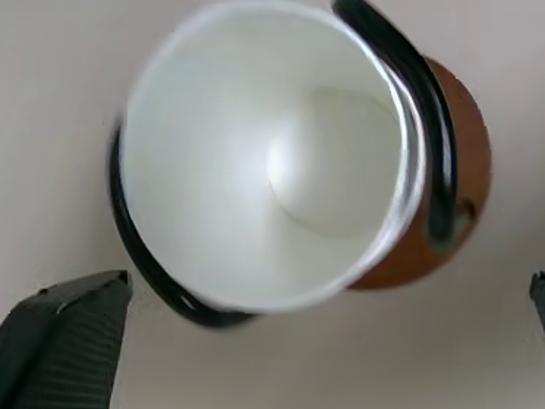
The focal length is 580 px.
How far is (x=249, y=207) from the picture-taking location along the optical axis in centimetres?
21.4

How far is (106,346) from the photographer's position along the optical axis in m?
0.087

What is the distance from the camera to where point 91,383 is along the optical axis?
8.1 centimetres

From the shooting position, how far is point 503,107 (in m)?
0.235

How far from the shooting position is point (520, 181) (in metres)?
0.234

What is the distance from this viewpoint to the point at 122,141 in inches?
6.10

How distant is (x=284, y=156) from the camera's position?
0.830 ft

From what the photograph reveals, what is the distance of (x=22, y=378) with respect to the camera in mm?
61
